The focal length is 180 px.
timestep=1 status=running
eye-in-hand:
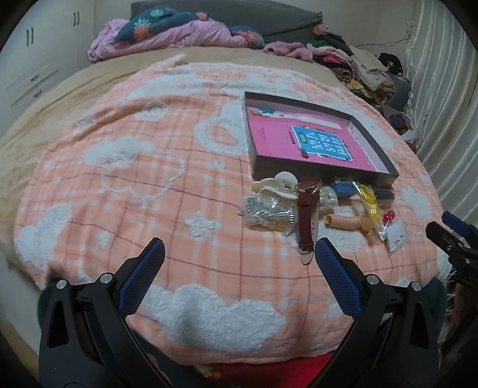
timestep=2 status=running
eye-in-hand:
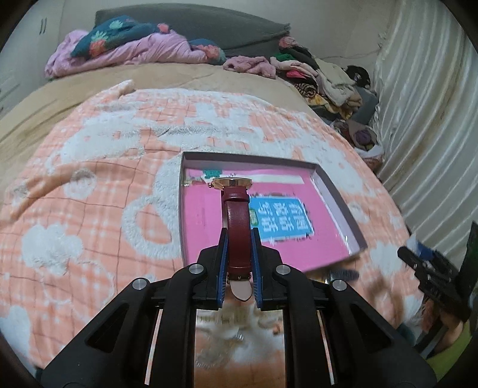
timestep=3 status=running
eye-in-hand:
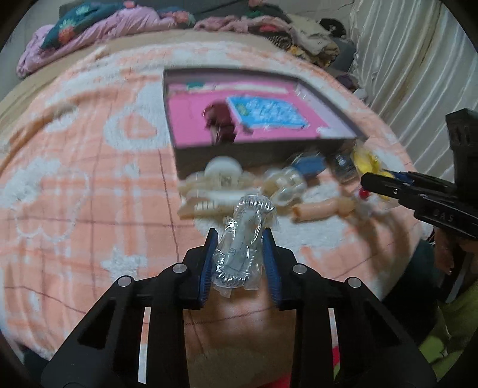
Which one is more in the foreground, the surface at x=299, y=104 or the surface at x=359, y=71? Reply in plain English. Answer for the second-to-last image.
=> The surface at x=299, y=104, I think.
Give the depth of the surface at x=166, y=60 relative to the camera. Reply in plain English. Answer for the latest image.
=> That's 37.5 centimeters.
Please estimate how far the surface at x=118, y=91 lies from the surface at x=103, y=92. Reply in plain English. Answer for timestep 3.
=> That's roughly 3.0 centimeters.
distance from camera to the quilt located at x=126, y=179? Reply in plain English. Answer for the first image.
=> That's 21.9 centimeters.
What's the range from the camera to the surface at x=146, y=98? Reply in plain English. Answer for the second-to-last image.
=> Roughly 51.1 centimeters from the viewpoint.
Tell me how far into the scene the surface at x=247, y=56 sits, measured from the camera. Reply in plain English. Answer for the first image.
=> The surface at x=247, y=56 sits about 88.6 centimeters away.
